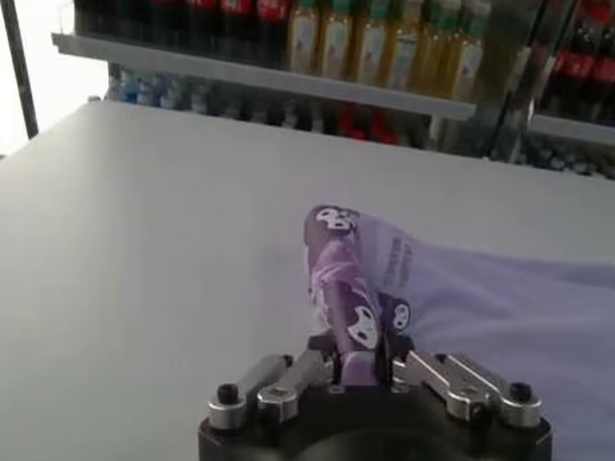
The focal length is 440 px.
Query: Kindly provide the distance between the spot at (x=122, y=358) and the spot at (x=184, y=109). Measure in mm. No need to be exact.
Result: 929
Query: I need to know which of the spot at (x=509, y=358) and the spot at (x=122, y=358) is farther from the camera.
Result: spot at (x=509, y=358)
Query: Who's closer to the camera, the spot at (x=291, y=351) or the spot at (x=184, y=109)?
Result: spot at (x=291, y=351)
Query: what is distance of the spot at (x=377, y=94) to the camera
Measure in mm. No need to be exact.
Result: 957
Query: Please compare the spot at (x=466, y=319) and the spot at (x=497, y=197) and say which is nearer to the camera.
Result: spot at (x=466, y=319)
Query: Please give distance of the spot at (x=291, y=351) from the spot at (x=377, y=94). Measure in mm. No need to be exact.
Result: 825
